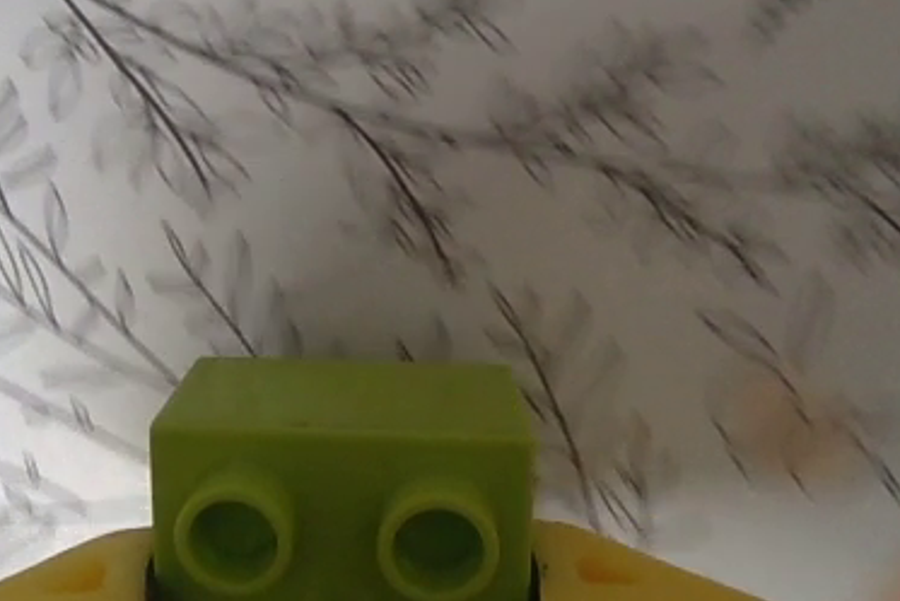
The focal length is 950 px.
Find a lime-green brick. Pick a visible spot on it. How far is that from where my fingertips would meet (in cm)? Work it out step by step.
Where the fingertips would meet: at (337, 578), depth ≈ 9.3 cm
Lime-green brick: at (343, 503), depth ≈ 7.5 cm
Forward = object depth - fingertip depth = 7.5 - 9.3 = -1.8 cm
Right of the fingertips ≈ 0.0 cm
Down from the fingertips ≈ -1.3 cm
Total distance = sqrt(forward^2 + right^2 + down^2) = sqrt((-1.8)^2 + 0.0^2 + (-1.3)^2) = 2.2 cm
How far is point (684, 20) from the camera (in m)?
0.09
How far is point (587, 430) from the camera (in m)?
0.10
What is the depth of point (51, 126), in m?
0.10
